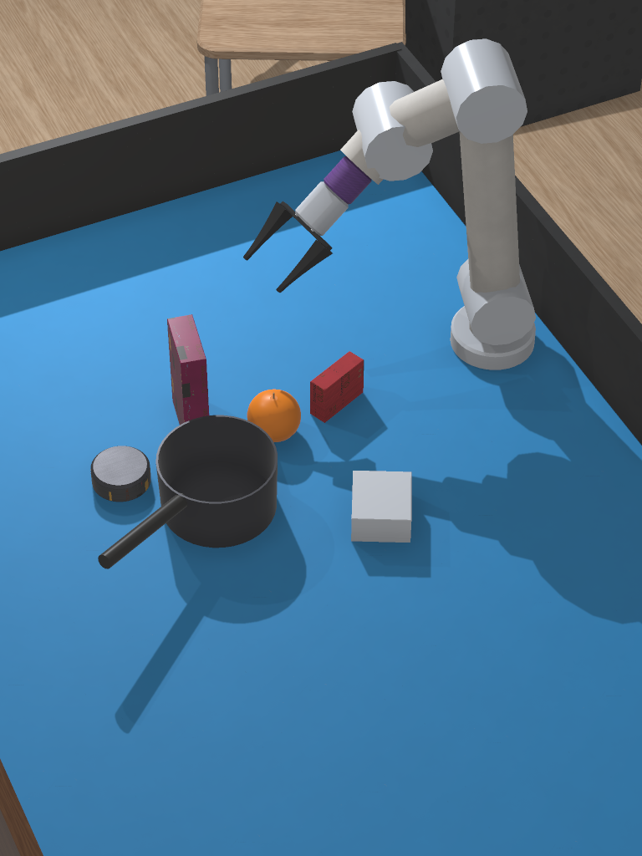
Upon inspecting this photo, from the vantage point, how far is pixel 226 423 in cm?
300.2

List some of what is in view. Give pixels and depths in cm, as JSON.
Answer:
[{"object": "box", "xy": [381, 506], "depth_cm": 293.7}]

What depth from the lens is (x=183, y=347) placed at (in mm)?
2986

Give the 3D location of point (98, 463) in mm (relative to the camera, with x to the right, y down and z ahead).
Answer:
(-319, 51, 3011)

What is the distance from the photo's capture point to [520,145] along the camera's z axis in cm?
491.7

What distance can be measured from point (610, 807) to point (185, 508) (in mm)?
709

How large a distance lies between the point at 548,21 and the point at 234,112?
1570 mm

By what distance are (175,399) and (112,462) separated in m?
0.158

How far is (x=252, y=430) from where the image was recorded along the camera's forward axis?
2.991 m

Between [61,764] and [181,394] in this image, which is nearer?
[61,764]

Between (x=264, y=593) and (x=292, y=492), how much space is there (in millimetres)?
192

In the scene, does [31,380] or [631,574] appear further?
[31,380]

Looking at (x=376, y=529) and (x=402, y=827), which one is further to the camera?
(x=376, y=529)

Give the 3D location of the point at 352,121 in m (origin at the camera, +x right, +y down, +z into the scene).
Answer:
(0.053, -0.514, 3.535)

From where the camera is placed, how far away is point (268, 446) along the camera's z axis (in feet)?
9.762

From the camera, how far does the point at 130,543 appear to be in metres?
2.802

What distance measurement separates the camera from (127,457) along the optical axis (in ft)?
9.906

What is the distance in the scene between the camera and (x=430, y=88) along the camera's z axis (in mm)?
2928
